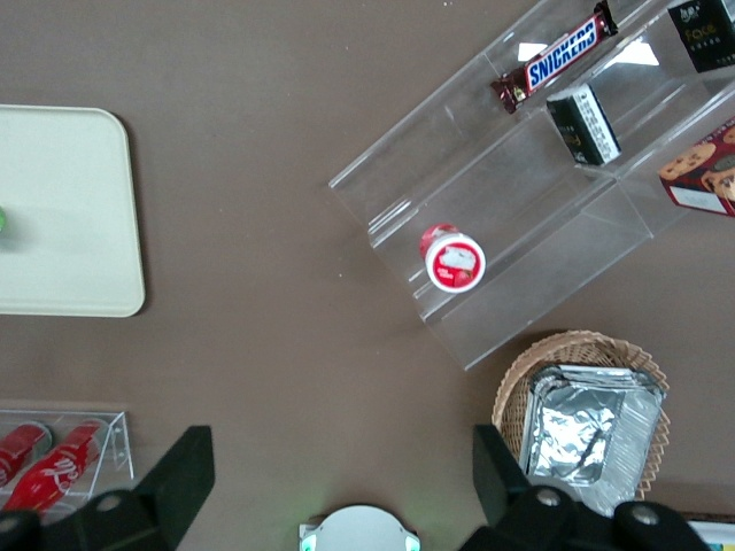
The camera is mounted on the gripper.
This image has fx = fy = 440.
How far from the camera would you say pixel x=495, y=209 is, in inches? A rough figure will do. 22
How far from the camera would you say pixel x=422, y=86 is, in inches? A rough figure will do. 21
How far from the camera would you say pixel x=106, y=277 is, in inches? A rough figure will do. 23
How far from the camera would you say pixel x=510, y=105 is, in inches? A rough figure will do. 20
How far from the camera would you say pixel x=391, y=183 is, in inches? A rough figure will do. 22
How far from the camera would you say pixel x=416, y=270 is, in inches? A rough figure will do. 23
